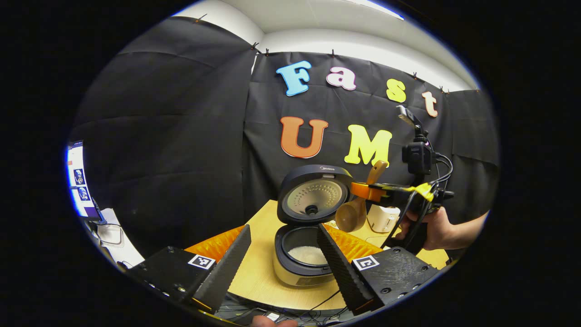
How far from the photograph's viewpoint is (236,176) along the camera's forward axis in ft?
3.052

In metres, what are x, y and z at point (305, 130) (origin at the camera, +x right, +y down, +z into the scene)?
(0.099, -0.256, 0.911)

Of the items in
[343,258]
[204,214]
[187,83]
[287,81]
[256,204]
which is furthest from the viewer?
[256,204]

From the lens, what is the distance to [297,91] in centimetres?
87.8

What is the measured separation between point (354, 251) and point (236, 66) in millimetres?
1110

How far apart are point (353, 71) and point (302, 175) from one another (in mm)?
1030

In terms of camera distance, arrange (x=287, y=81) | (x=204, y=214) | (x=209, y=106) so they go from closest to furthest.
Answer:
(x=209, y=106), (x=204, y=214), (x=287, y=81)

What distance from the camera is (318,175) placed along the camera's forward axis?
12.89 inches

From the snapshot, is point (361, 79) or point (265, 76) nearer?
point (361, 79)

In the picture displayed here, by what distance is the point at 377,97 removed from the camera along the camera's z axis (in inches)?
30.67

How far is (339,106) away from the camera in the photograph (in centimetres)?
85.1

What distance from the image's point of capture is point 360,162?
0.876 metres

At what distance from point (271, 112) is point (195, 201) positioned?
808 mm

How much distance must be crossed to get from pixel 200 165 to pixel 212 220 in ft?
1.367

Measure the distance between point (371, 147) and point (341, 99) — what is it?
0.420 m

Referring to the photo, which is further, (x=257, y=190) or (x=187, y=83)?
(x=257, y=190)

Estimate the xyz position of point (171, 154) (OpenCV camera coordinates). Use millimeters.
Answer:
(-588, -60, 539)

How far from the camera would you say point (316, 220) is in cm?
43.2

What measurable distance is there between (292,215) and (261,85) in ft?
3.219

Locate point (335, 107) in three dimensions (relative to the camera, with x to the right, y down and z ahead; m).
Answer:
(0.300, -0.435, 0.856)

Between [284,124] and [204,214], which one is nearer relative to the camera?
[204,214]

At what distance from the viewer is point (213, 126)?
0.719m

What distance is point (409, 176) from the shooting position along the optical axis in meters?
0.758
